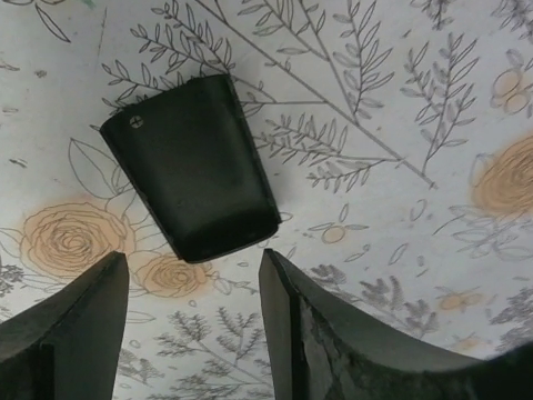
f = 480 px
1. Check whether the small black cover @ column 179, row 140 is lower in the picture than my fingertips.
no
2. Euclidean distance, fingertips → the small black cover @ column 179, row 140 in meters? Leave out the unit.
0.037
